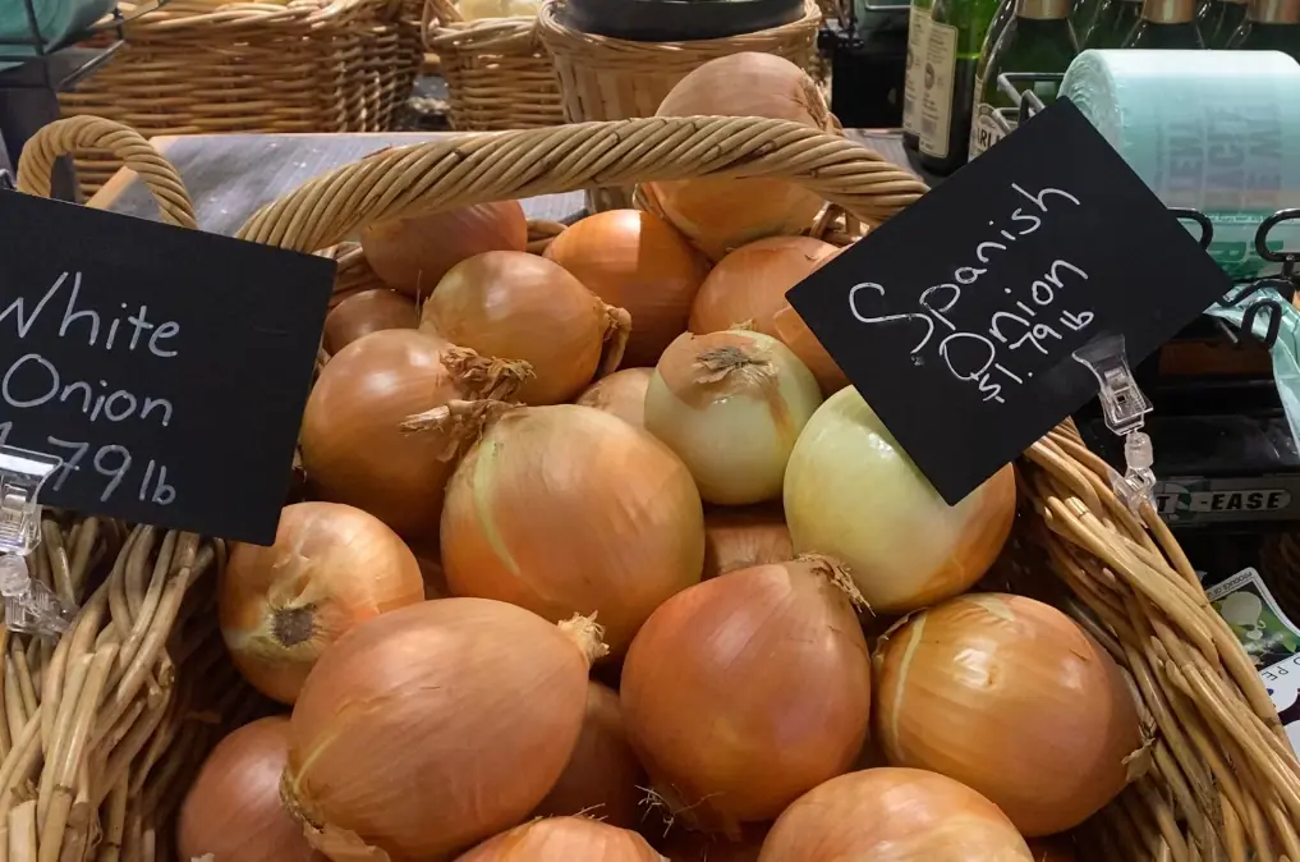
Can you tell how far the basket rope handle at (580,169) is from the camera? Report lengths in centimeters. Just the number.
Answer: 71.2
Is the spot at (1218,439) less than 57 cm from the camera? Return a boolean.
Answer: False
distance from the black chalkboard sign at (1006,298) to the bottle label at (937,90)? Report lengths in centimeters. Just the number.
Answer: 54.6
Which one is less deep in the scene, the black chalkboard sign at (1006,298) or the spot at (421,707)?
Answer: spot at (421,707)
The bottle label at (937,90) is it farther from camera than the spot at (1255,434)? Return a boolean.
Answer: True
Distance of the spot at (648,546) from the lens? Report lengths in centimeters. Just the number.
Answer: 65.2
